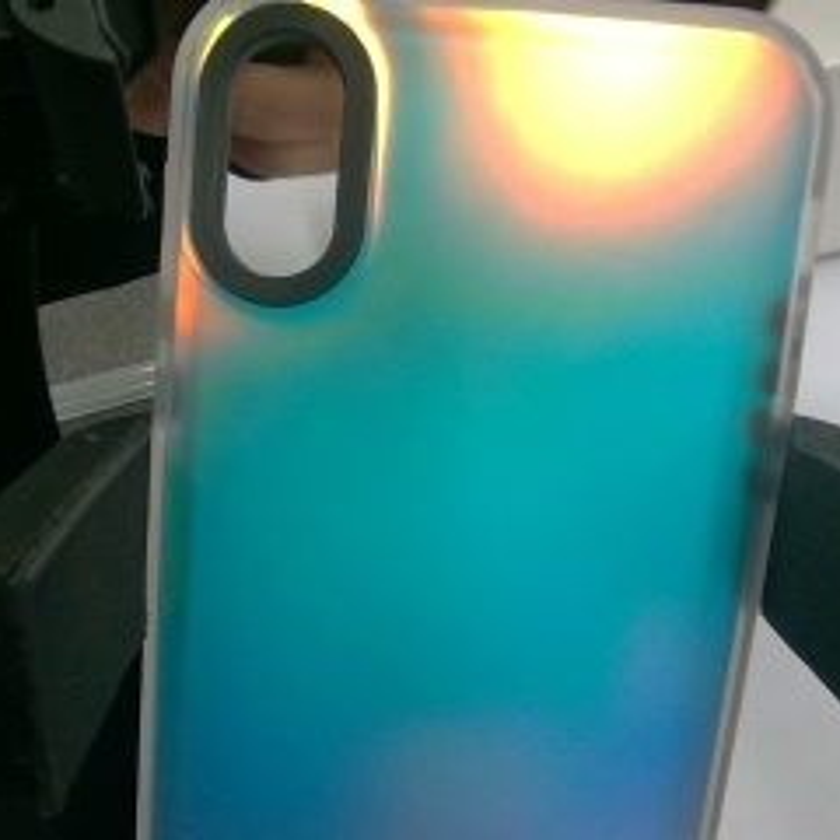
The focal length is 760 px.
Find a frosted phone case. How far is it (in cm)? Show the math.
Pixel: (474, 411)
Edge pixels: (160, 409), (779, 439)
Size in pixels = sqrt((779 - 160)^2 + (439 - 409)^2) = 620 px
Real size: about 6.3 cm
Distance from the camera = focal length * real size / size in pixels = 760 * 6.3 / 620 = 7.7 cm
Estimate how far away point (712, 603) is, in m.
0.080
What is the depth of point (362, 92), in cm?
7.4
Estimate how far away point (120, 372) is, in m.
1.805
